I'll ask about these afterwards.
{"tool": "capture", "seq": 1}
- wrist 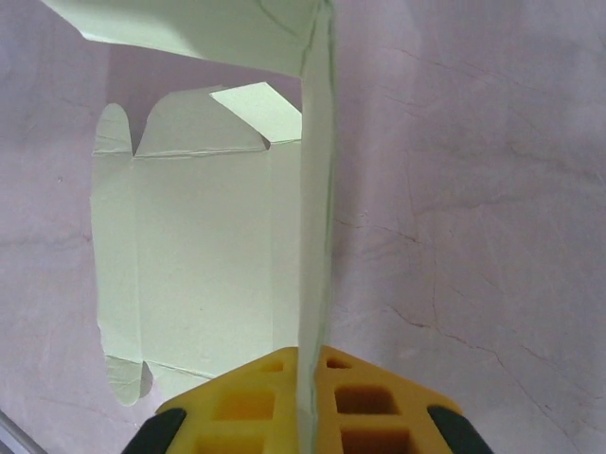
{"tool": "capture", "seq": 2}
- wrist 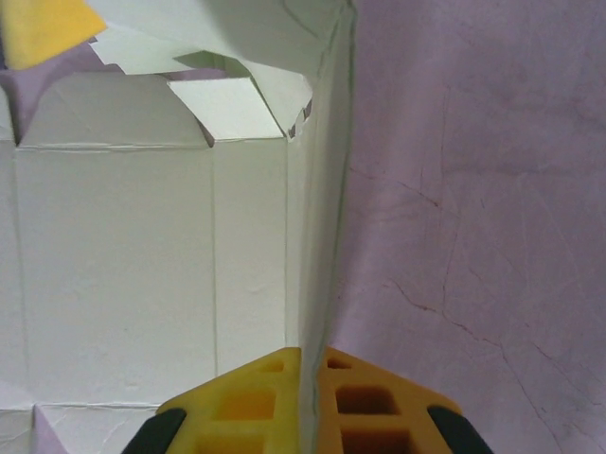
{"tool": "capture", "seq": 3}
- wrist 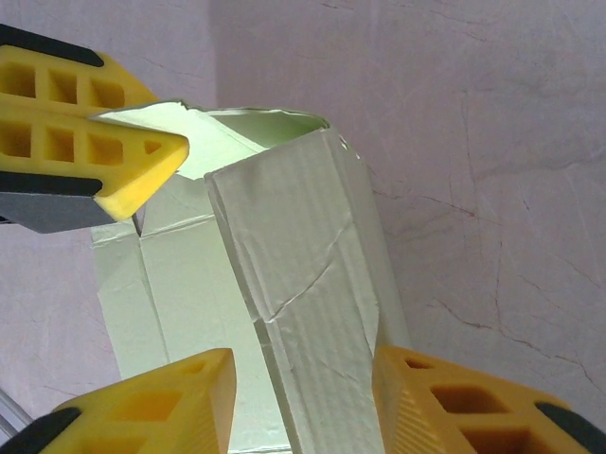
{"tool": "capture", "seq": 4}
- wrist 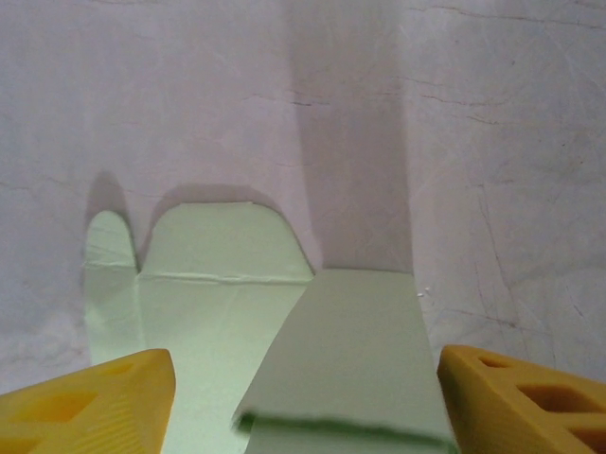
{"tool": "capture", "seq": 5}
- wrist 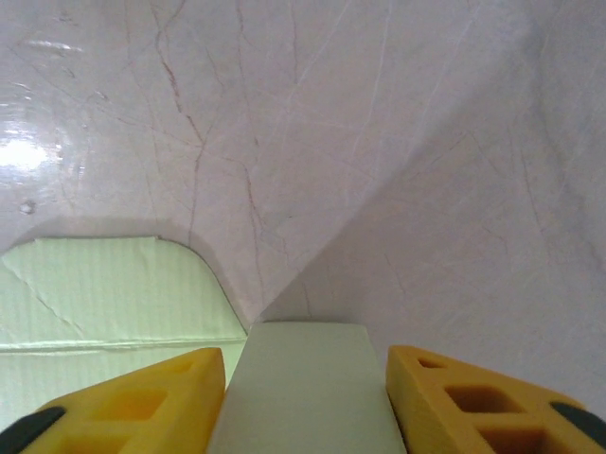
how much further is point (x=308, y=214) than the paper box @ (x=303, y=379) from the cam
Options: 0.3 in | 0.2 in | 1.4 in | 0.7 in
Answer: 1.4 in
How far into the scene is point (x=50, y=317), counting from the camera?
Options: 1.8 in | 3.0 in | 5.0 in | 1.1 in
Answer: 5.0 in
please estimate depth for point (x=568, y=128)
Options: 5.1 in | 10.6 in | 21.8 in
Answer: 5.1 in
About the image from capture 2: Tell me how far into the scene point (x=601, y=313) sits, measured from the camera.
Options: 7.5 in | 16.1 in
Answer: 7.5 in
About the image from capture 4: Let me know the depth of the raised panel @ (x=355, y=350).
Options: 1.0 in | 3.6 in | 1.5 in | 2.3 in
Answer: 3.6 in
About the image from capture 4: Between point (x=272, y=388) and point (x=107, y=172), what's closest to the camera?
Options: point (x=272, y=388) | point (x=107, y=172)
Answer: point (x=272, y=388)
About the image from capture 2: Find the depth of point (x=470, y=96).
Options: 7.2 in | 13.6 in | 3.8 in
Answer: 7.2 in
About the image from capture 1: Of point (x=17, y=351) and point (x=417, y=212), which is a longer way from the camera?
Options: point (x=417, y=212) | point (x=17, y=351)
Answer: point (x=17, y=351)
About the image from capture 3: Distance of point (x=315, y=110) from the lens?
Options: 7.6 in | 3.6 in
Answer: 7.6 in
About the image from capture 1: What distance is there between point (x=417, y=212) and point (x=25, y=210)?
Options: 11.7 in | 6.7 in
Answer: 11.7 in
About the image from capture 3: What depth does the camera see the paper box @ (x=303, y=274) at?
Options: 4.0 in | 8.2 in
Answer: 4.0 in
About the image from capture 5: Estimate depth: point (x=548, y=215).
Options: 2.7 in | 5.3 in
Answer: 5.3 in
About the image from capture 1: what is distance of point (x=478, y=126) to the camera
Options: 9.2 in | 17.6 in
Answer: 9.2 in
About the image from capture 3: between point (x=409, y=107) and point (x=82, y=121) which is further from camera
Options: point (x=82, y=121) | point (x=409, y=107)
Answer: point (x=409, y=107)
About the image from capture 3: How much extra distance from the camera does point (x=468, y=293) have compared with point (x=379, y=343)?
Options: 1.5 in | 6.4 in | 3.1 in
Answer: 3.1 in
